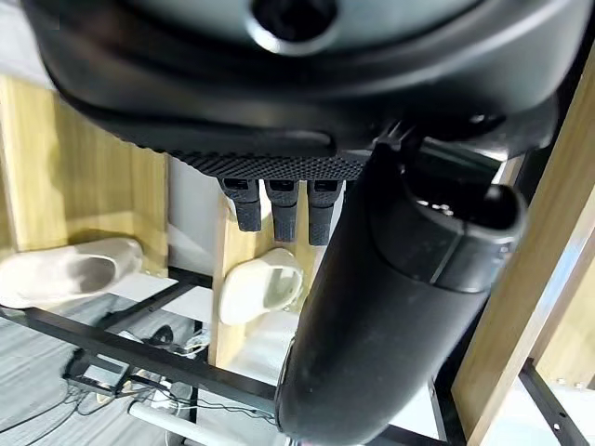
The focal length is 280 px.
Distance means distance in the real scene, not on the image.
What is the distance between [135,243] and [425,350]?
2.455 feet

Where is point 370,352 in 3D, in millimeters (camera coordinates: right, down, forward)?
(15, 30, 71)

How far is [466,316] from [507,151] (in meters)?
0.036

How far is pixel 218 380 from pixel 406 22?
0.467 m

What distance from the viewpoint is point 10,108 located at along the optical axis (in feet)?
1.393

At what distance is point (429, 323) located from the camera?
0.206 ft

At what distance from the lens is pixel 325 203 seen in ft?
0.457

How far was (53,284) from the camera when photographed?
509 mm

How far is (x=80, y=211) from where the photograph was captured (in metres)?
0.576

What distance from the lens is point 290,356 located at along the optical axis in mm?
92

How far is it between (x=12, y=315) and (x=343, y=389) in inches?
26.01

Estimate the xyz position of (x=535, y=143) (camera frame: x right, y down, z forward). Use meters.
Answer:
(0.047, -0.019, 0.059)

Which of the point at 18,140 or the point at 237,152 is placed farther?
the point at 18,140

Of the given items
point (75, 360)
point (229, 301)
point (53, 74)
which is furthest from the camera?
point (75, 360)

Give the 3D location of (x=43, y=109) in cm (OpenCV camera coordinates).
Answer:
(-45.6, -21.2, 47.1)

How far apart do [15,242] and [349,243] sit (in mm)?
644

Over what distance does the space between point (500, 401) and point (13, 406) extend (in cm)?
113.9

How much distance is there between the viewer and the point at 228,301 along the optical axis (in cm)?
39.6

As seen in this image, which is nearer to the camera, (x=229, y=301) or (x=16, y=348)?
(x=229, y=301)

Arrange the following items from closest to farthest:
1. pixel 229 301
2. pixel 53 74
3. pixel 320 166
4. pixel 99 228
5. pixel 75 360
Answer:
pixel 53 74 < pixel 320 166 < pixel 229 301 < pixel 99 228 < pixel 75 360

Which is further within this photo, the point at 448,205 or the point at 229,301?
the point at 229,301

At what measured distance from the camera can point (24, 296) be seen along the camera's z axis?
0.467 metres

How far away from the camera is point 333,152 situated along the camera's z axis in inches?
2.54
